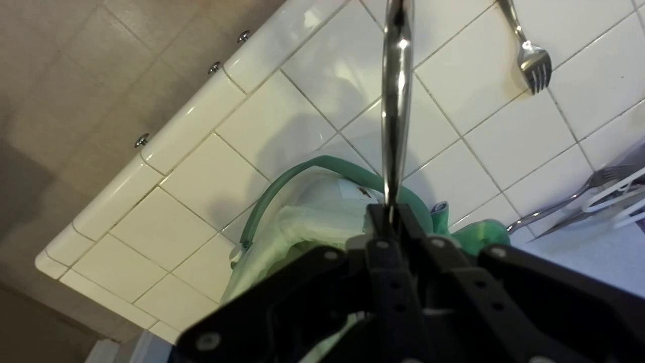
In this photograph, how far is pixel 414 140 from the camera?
1.562ft

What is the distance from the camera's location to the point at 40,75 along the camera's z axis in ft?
4.420

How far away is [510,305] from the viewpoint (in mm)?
90

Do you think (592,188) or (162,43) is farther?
(162,43)

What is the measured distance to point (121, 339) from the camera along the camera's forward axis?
84.39 inches

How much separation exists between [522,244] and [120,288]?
2.065ft

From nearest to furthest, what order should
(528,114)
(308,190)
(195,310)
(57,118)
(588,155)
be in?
(308,190) → (528,114) → (588,155) → (195,310) → (57,118)

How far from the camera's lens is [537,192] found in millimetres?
527

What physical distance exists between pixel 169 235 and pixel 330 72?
325 mm

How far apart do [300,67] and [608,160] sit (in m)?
0.437

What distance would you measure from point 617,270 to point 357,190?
380mm

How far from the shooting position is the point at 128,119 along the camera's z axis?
145.4 cm

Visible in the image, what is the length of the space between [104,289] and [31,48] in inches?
46.52

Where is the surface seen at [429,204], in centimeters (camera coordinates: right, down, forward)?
(14.9, 3.0, 52.9)

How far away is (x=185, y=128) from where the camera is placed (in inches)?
17.76

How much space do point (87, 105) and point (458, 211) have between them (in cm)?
145.1

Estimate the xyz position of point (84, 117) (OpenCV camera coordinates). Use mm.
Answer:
(-934, -258, 1438)

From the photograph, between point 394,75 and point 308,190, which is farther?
point 308,190

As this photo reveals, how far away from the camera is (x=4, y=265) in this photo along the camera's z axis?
5.889 feet

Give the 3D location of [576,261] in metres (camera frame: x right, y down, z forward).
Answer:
(0.352, 0.108, 0.518)

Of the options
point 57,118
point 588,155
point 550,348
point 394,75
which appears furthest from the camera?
point 57,118

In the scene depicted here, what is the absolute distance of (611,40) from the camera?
424mm

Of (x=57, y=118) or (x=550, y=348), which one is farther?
(x=57, y=118)
